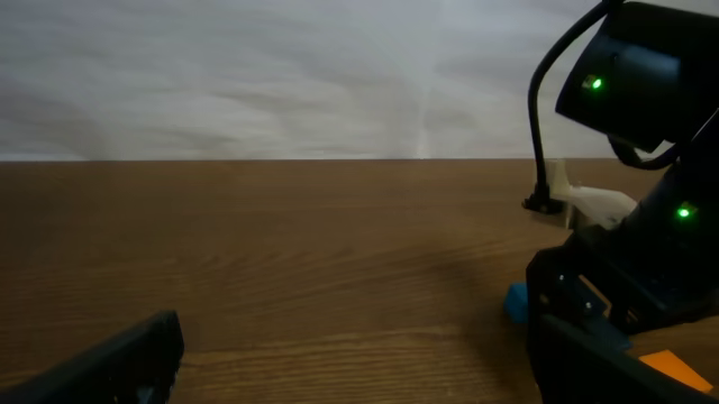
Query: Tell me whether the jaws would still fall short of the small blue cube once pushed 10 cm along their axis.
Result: Yes
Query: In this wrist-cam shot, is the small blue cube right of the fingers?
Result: Yes
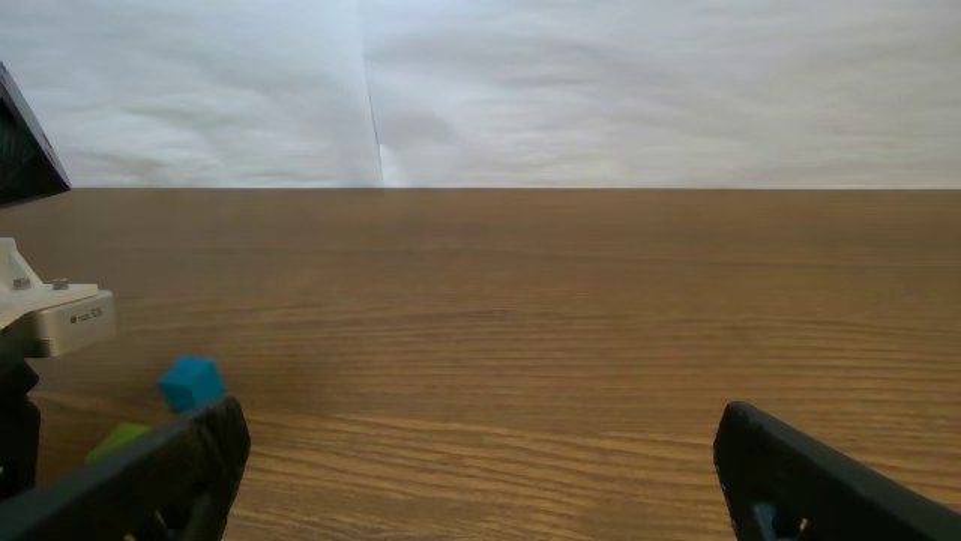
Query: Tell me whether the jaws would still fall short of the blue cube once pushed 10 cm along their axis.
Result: Yes
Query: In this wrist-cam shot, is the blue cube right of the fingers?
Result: No
